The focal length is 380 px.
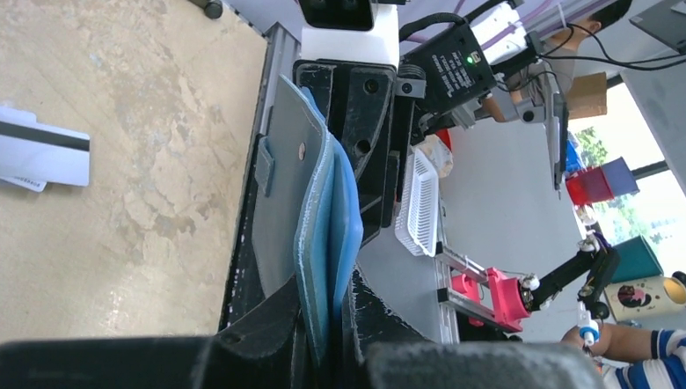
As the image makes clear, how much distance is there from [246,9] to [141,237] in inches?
18.67

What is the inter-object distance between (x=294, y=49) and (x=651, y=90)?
9.655ft

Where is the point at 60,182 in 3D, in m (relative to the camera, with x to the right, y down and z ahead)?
(-0.258, -0.011, 0.349)

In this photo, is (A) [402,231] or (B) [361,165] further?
(A) [402,231]

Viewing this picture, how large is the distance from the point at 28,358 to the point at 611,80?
353.8 cm

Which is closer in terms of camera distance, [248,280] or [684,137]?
[248,280]

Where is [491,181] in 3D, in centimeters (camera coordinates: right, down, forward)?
(107.6, -9.2, 270.6)

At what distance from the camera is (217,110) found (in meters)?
0.532

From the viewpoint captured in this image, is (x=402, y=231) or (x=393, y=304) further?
(x=402, y=231)

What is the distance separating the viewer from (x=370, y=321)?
0.081 m

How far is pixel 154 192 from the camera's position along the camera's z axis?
0.417 metres

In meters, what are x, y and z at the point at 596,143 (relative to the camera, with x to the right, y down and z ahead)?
(1.850, -0.368, 2.683)

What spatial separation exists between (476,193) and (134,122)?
2610mm

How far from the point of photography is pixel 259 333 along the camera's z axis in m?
0.073

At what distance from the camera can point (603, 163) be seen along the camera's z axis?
259.6 cm

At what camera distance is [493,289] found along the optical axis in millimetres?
1020

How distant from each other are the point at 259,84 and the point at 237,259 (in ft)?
0.983

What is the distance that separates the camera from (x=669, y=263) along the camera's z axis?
2.147 metres

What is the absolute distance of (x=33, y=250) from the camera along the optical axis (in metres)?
0.317

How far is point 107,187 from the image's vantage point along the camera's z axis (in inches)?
14.98

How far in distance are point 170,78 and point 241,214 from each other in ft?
0.637

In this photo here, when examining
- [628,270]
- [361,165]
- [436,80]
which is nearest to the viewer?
[361,165]

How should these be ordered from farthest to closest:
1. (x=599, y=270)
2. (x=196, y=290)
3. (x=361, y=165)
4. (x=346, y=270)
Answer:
(x=599, y=270)
(x=196, y=290)
(x=361, y=165)
(x=346, y=270)
